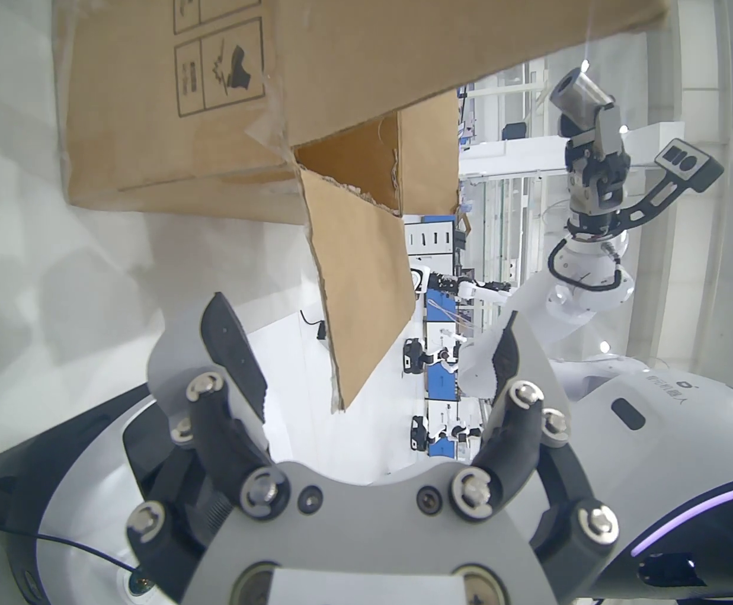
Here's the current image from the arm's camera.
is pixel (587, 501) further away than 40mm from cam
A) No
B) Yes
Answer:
B)
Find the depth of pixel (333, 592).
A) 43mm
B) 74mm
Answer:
A)
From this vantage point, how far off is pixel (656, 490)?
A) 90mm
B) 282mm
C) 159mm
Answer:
B)
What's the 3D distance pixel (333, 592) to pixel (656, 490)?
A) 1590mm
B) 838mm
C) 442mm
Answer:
C)
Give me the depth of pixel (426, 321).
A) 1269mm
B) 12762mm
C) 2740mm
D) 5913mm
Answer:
D)
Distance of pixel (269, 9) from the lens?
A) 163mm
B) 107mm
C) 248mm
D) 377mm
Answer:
B)
